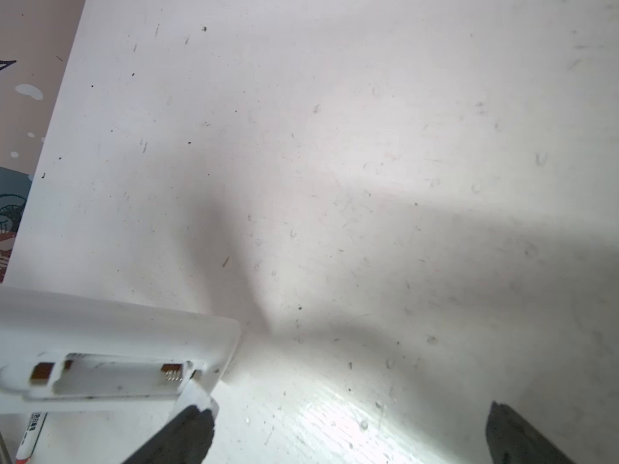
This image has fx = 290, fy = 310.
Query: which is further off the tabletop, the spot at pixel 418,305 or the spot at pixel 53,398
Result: The spot at pixel 53,398
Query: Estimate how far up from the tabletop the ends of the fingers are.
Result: 40mm
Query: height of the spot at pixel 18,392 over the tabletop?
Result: 86mm
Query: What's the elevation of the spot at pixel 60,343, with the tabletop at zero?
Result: 82mm
